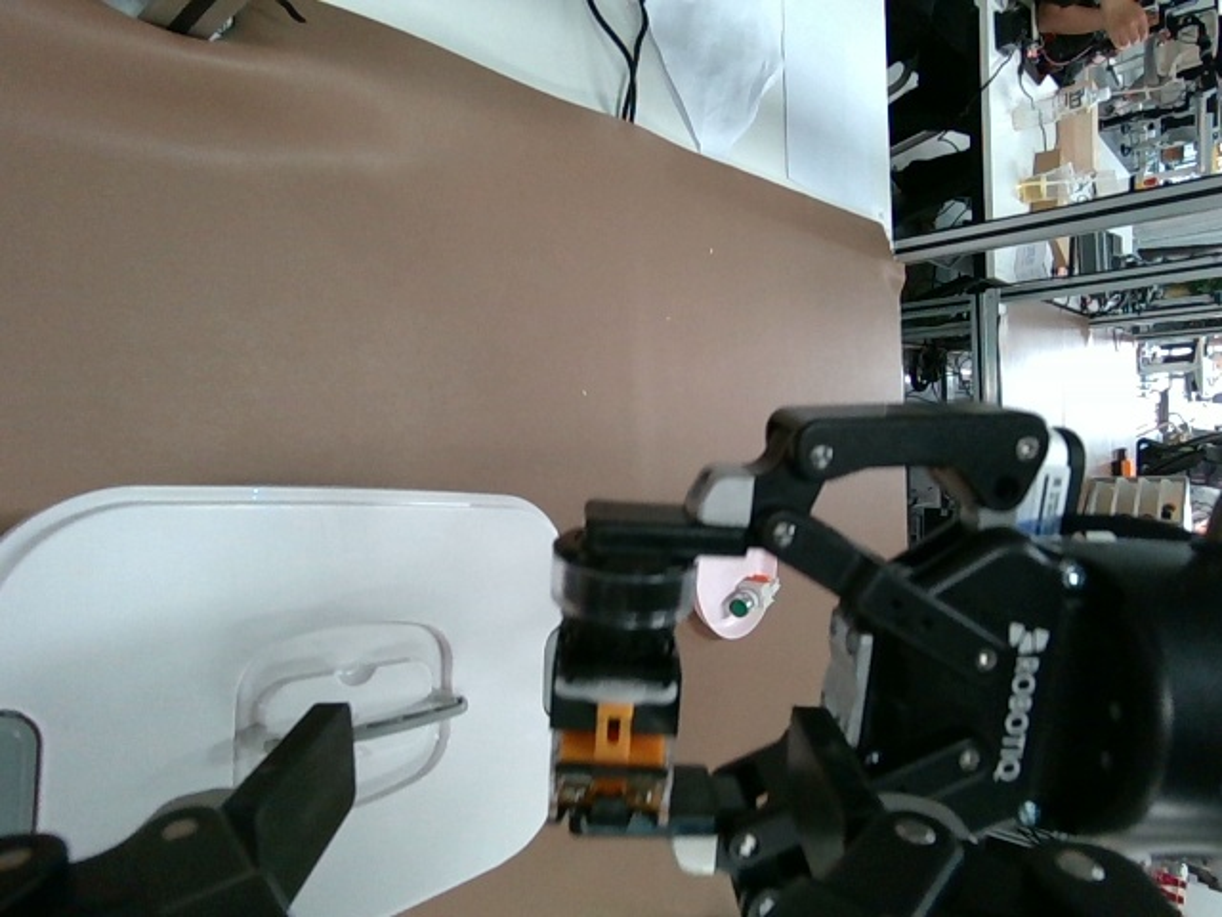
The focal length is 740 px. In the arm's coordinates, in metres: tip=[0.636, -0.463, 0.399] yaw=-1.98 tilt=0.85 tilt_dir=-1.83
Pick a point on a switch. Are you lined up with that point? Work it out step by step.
Switch: at (615, 688)
Going straight down, the gripper lands at: (566, 745)
Gap right in the picture ≈ 0.006 m
Gap up in the picture ≈ 0.012 m
Picture right, in the arm's axes = (cos(yaw), sin(yaw)) = (cos(-1.98), sin(-1.98)) = (-0.398, -0.917)
Picture up, in the arm's axes = (-sin(yaw), cos(yaw)) = (0.917, -0.398)
Move = gap right · picture right + gap up · picture up = 0.006 · (-0.398, -0.917) + 0.012 · (0.917, -0.398) = (0.009, -0.010) m
New position = tip + move = (0.636, -0.463) + (0.009, -0.010) = (0.645, -0.473) m
Distance to move = √(0.009² + (-0.010)²) = 0.013 m
Lined up (within 0.02 m)? 0.013 < 0.02, so yes
